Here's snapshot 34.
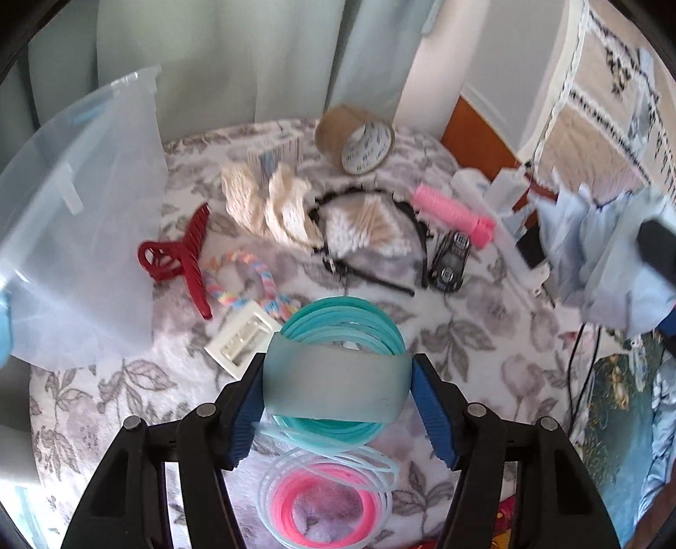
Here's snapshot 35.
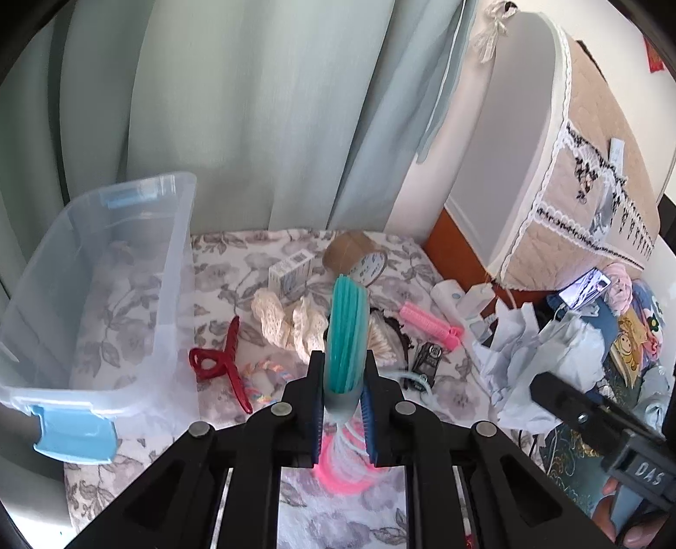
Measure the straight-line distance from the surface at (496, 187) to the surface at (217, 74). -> 0.445 m
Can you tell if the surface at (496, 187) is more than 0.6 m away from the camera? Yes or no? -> No
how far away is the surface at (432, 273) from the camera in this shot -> 0.502 m
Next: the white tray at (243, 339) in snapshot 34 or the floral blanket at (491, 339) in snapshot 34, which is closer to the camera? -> The white tray
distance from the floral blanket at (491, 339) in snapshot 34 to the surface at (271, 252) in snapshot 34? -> 0.227 m
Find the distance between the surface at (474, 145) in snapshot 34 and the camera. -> 0.346 m
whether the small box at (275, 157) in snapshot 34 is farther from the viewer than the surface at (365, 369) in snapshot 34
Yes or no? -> Yes
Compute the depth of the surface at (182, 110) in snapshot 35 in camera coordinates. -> 0.281 m
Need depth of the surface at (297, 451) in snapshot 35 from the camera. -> 0.063 m
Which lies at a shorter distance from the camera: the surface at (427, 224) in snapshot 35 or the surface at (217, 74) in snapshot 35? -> The surface at (217, 74) in snapshot 35
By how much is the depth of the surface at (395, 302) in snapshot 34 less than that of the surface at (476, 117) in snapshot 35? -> 0.146 m
